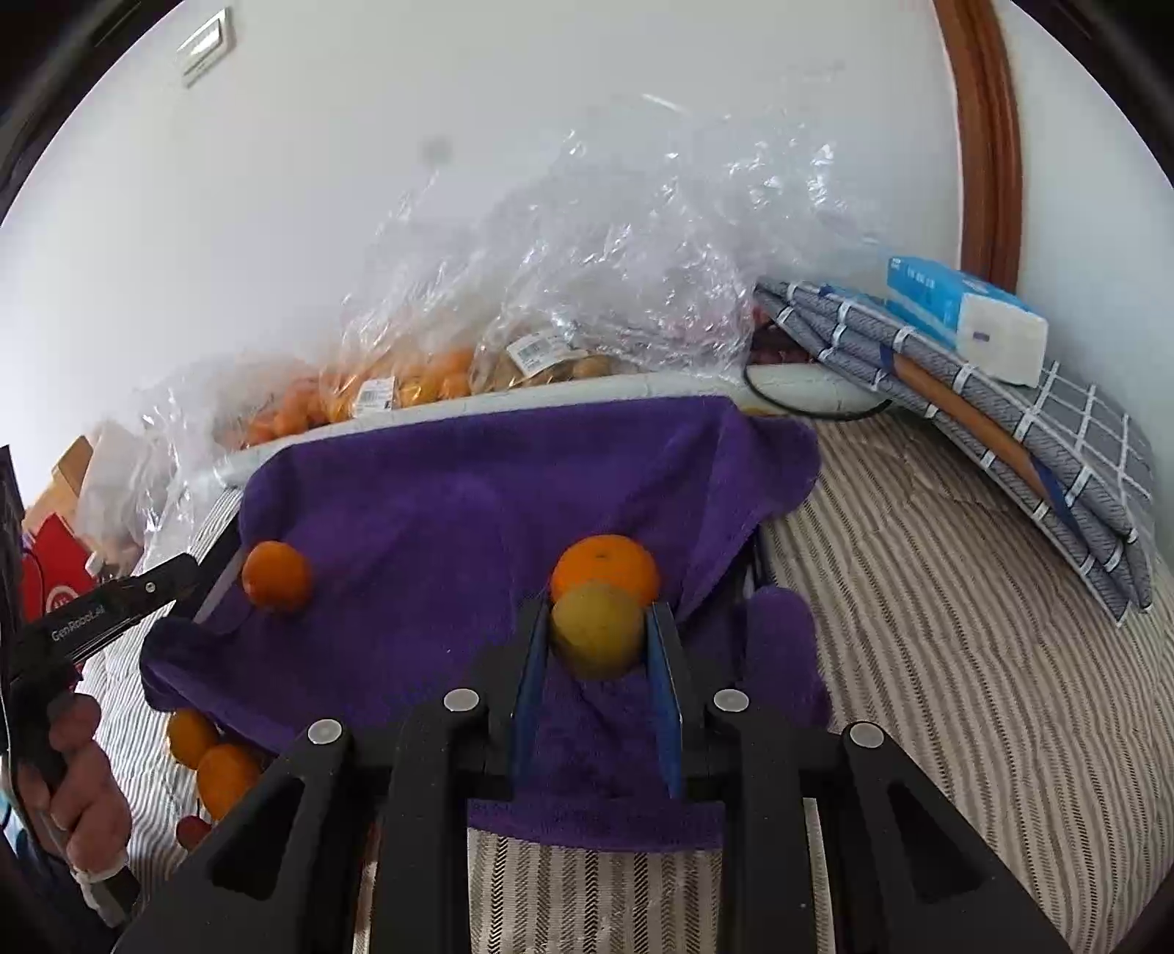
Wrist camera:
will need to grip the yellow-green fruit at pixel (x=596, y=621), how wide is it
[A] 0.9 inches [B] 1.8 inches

[A] 0.9 inches

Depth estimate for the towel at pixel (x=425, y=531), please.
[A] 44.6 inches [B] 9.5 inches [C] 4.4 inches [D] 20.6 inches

[B] 9.5 inches

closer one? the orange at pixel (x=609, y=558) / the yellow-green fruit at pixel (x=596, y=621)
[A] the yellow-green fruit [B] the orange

[A] the yellow-green fruit

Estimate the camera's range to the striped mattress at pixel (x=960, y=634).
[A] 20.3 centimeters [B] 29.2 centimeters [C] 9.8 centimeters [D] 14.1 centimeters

[D] 14.1 centimeters

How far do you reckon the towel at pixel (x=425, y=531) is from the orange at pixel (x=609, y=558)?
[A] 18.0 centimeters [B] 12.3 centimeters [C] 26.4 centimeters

[B] 12.3 centimeters

